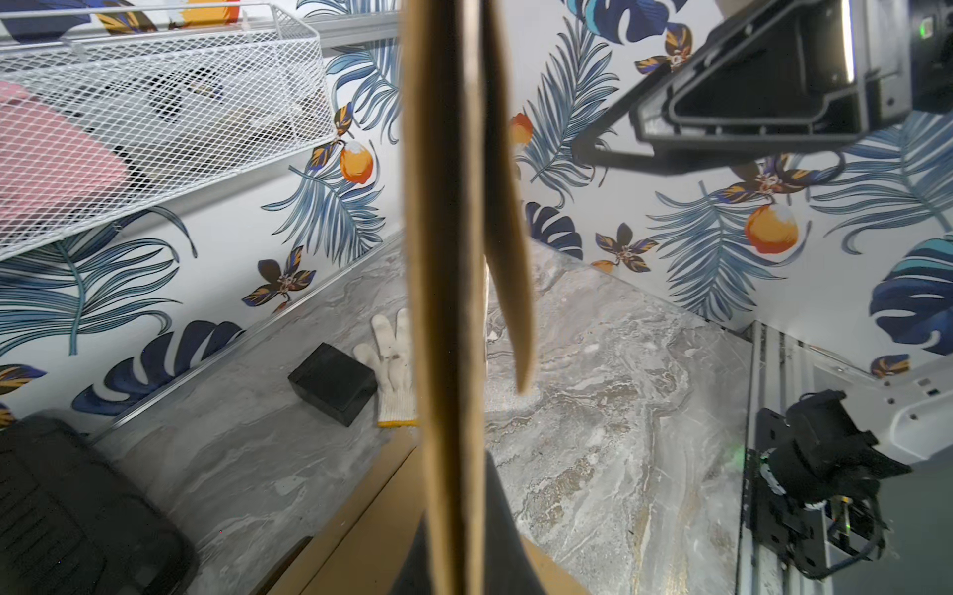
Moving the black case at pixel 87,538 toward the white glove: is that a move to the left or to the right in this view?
Right
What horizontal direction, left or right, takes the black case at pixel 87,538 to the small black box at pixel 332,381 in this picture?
Right
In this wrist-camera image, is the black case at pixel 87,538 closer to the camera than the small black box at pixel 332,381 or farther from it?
Closer
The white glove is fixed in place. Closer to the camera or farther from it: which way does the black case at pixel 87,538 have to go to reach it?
Farther
